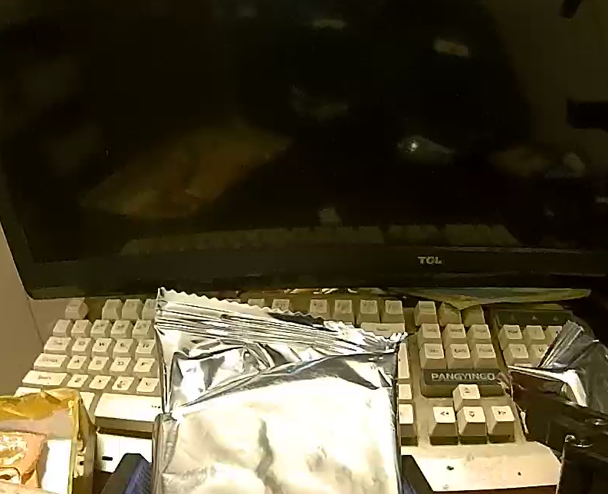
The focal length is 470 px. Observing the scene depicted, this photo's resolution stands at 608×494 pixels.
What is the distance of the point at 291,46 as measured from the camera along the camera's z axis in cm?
30.6

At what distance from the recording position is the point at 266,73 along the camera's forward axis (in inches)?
12.38

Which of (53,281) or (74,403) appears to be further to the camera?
(53,281)

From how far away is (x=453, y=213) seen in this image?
1.144 feet

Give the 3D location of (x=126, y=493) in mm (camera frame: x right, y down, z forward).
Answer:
(-37, 50, 82)

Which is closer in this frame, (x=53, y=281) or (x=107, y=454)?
(x=107, y=454)

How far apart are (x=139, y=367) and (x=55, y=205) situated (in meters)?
0.161

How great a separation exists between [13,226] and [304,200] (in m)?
0.259

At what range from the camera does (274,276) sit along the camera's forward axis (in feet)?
1.229

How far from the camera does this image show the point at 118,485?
84 mm

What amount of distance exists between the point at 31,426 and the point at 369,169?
0.971 ft

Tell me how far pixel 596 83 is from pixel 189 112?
1.007 ft

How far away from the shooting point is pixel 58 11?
0.955 ft

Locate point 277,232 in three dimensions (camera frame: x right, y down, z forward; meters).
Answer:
(-0.020, -0.012, 0.361)

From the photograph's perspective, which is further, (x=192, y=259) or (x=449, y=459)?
(x=192, y=259)

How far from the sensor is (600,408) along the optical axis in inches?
6.14

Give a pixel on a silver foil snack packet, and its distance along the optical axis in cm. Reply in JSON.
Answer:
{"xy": [282, 462], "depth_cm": 9.4}

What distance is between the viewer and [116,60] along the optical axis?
30.9 centimetres
